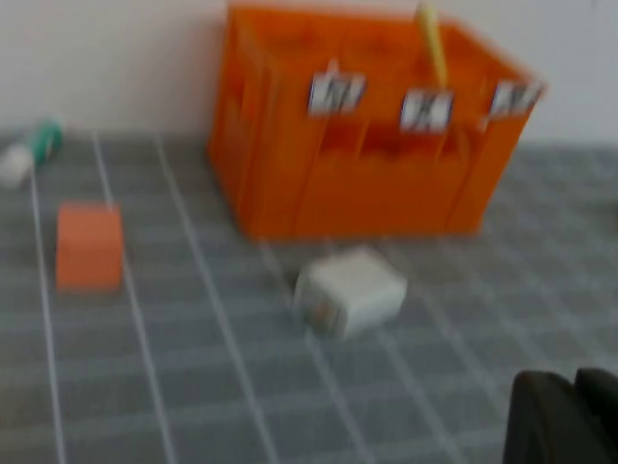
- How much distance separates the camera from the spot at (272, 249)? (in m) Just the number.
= 0.479
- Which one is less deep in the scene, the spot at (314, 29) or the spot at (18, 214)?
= spot at (18, 214)
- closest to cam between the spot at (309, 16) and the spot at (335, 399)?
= spot at (335, 399)
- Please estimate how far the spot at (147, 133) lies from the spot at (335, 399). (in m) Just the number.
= 0.295
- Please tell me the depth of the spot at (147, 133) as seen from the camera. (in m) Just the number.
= 0.572
